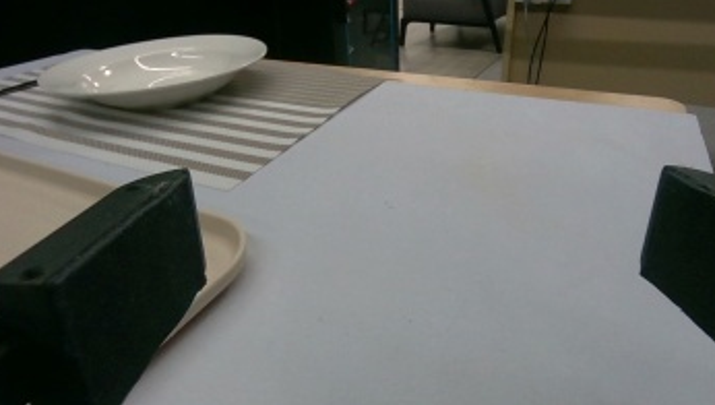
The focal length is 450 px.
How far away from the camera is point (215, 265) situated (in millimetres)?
231

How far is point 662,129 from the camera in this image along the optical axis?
12.91 inches

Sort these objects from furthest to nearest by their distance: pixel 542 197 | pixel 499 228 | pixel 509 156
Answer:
pixel 509 156 → pixel 542 197 → pixel 499 228

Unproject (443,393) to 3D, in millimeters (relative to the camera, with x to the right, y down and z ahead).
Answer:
(31, 69, 161)

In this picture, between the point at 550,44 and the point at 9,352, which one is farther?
the point at 550,44

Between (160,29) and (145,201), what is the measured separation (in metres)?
1.179

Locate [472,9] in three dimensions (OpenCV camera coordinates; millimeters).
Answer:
(781, -1311, 2957)

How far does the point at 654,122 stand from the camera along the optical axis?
0.339 meters

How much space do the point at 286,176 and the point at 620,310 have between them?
0.214 meters

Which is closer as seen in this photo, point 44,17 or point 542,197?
point 542,197

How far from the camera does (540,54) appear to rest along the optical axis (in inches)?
55.61

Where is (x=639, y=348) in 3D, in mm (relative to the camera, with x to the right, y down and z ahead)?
(109, 56, 167)

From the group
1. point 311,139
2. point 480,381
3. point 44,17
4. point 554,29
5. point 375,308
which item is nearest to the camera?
point 480,381

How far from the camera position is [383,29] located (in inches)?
76.07

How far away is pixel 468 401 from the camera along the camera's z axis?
6.18 inches

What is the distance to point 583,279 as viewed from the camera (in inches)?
7.92

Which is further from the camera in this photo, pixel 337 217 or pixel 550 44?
pixel 550 44

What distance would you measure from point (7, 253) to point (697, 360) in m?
0.328

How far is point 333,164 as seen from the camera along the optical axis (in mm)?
322

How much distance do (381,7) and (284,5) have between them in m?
0.522

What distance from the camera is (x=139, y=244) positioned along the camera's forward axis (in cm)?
7.0

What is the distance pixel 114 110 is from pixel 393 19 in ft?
5.821

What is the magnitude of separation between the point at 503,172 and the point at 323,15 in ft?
4.625
